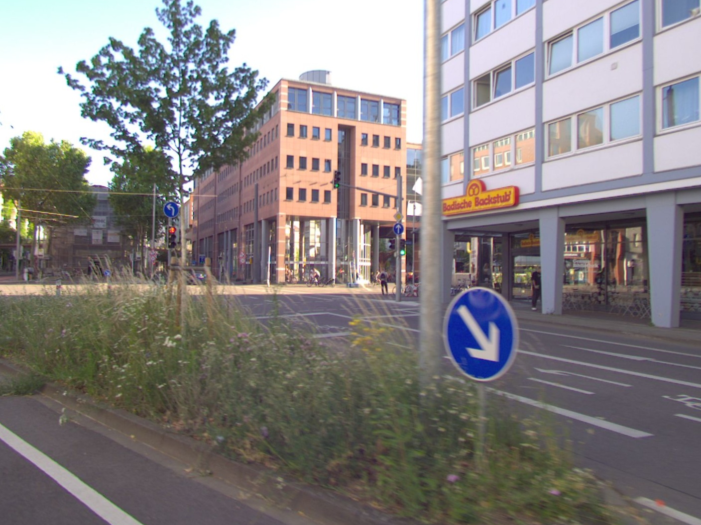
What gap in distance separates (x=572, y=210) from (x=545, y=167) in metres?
1.73

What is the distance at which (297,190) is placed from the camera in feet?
163

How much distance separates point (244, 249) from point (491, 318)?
47639 mm

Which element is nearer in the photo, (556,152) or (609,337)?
(609,337)

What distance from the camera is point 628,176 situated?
49.6 ft

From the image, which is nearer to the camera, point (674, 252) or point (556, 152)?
point (674, 252)

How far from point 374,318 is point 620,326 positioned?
22.3ft

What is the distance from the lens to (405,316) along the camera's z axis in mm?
17315

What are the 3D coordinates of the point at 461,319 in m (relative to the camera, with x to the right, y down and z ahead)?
(3.57, 1.81, 16.61)

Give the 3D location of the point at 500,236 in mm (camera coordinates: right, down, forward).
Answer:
(8210, -1395, 28233)

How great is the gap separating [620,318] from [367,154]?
40.1 meters

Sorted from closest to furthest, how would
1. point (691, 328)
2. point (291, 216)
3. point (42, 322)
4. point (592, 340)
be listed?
point (42, 322)
point (592, 340)
point (691, 328)
point (291, 216)

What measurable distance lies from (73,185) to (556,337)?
192ft

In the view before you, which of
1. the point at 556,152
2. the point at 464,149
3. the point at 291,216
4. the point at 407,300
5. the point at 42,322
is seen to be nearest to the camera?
the point at 42,322

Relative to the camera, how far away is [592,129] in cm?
1636

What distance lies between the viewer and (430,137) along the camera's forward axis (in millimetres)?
3608

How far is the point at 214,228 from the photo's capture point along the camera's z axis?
7805 cm

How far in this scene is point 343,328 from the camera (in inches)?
505

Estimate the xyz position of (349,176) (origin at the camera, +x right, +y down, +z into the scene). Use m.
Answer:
(-0.15, -9.06, 53.47)

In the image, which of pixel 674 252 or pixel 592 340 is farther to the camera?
pixel 674 252

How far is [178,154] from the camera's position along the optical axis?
720cm

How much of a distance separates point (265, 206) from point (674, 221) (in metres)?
42.3

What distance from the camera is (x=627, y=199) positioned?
1573 centimetres
